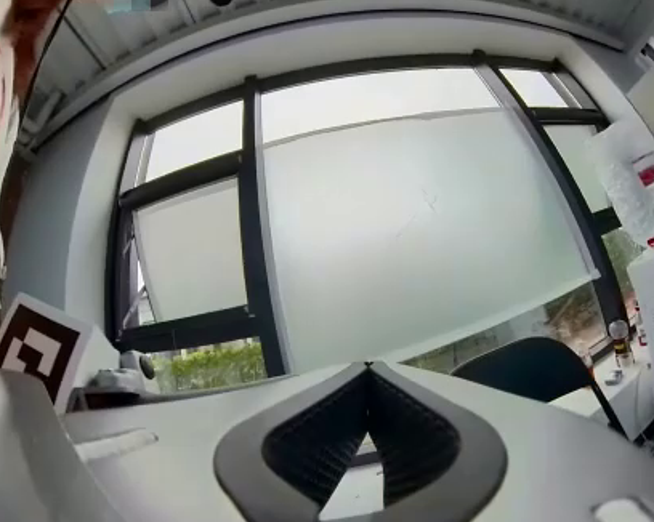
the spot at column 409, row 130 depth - 115.8 centimeters
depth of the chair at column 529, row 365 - 45.2 centimeters
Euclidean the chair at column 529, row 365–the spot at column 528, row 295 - 61.2 centimeters
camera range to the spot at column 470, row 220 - 100.1 centimeters
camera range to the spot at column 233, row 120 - 138.6 centimeters
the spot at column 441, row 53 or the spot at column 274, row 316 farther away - the spot at column 441, row 53
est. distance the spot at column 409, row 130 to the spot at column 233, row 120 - 108.9 centimeters
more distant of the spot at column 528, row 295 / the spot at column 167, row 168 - the spot at column 167, row 168
